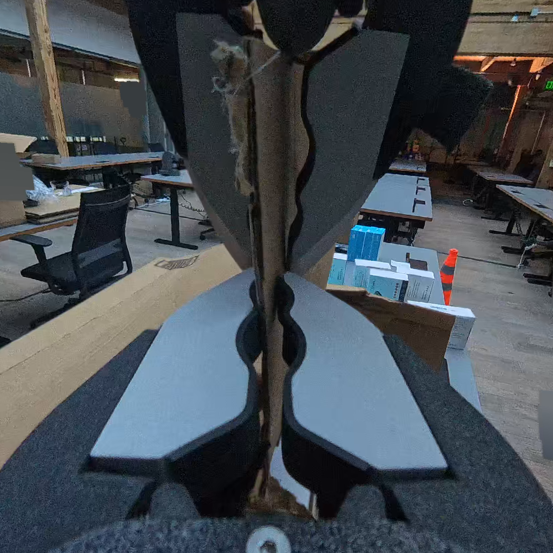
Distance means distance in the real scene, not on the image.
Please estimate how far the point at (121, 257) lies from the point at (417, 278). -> 82.8in.
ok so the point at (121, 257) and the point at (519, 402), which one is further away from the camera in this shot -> The point at (121, 257).
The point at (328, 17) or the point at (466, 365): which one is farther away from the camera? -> The point at (466, 365).
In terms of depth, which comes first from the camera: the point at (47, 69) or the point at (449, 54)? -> The point at (449, 54).
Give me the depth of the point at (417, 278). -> 43.0in.
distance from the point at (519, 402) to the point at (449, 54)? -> 104.9in.
